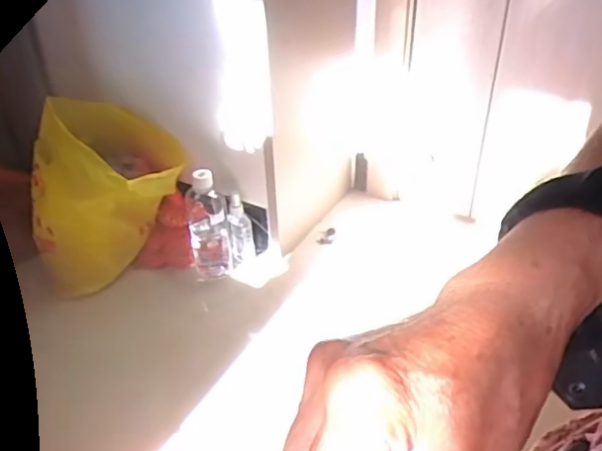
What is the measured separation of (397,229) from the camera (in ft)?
3.783

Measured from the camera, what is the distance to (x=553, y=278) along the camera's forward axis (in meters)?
0.211

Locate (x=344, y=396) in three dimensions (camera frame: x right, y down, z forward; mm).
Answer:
(13, 53, 180)

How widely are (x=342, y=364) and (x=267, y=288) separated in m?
0.838

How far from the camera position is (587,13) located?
84.0cm

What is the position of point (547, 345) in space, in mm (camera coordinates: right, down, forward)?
(84, 41, 199)

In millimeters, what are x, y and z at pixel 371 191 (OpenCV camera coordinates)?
(148, -71, 1217)

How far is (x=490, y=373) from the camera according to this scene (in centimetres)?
18.5

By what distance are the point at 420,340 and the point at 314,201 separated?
103.4cm

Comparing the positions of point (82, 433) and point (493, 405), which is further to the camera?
point (82, 433)

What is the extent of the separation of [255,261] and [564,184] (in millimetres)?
833

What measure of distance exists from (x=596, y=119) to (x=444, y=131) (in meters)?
0.236

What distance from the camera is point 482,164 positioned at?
1.055m

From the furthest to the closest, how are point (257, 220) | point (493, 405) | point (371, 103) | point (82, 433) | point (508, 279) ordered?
point (371, 103), point (257, 220), point (82, 433), point (508, 279), point (493, 405)

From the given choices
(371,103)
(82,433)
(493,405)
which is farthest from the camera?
(371,103)

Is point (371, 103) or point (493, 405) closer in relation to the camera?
point (493, 405)

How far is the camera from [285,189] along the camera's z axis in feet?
3.906

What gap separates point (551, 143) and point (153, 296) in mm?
704

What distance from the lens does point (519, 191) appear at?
3.369 ft

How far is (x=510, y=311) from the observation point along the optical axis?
202 mm

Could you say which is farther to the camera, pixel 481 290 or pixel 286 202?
pixel 286 202

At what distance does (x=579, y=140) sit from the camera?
3.088 ft

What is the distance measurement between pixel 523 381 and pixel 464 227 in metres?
0.959
